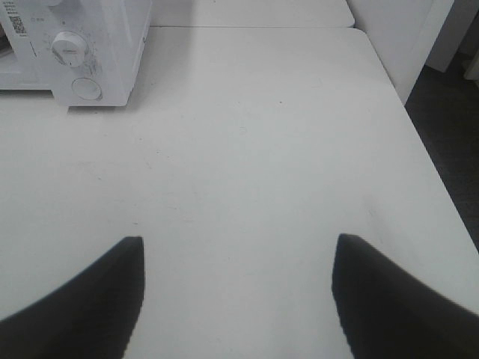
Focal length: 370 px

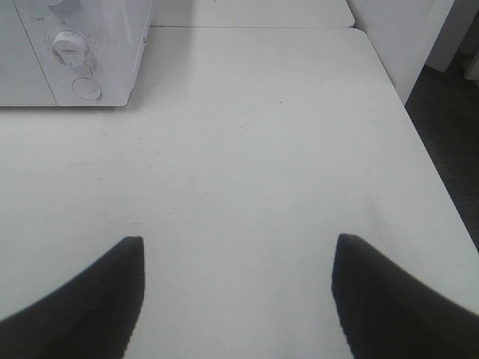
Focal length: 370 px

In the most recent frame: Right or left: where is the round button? left
